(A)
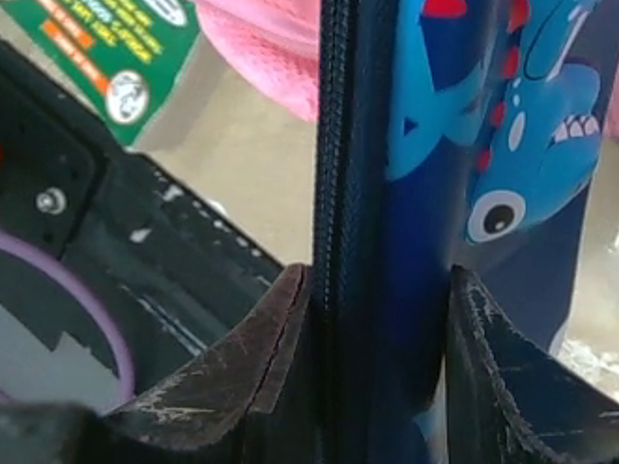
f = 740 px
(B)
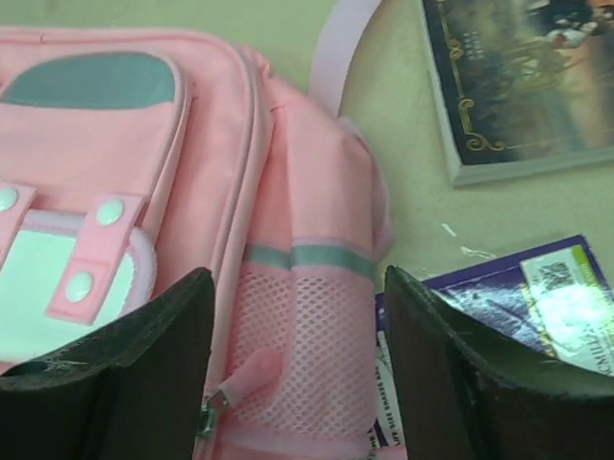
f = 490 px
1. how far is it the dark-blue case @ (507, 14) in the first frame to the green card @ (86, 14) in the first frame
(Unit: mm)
268 mm.
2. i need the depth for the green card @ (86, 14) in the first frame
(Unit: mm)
334 mm.
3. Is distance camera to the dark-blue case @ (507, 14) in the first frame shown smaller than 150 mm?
Yep.
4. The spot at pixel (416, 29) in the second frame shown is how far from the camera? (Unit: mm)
287 mm.
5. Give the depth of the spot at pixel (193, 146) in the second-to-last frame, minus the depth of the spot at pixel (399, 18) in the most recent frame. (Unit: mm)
60 mm.
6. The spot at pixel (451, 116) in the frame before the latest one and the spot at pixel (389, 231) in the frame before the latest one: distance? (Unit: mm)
20 mm.
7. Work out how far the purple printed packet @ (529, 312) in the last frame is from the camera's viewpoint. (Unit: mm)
224 mm.
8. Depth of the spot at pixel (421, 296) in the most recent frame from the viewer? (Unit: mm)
116 mm.
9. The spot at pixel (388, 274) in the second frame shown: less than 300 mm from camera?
Yep.
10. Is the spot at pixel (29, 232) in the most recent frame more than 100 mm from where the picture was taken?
Yep.
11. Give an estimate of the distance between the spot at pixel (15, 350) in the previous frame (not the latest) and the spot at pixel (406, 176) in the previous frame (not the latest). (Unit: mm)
381 mm.
